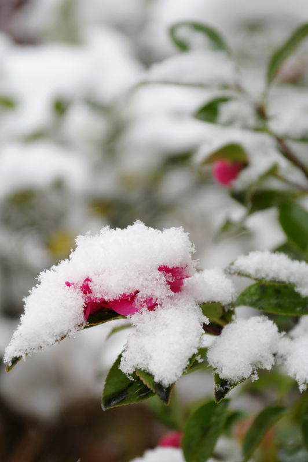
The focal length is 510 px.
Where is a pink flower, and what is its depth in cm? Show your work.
Location: (129, 298)
Edges: (85, 305), (188, 276)
Size in pixels = √((188 - 85)² + (305 - 276)²) = 107 px
Real size ≈ 5.2 cm
Depth = focal length · real size / size in pixels = 510 · 5.2 / 107 = 24.8 cm
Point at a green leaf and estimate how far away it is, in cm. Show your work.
Location: (123, 388)
Edges: (104, 386), (154, 393)
Size in pixels = √((154 - 104)² + (393 - 386)²) = 50 px
Real size ≈ 2.5 cm
Depth = focal length · real size / size in pixels = 510 · 2.5 / 50 = 25.5 cm
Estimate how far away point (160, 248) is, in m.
0.25
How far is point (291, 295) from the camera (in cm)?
31.0
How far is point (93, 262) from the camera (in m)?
0.25
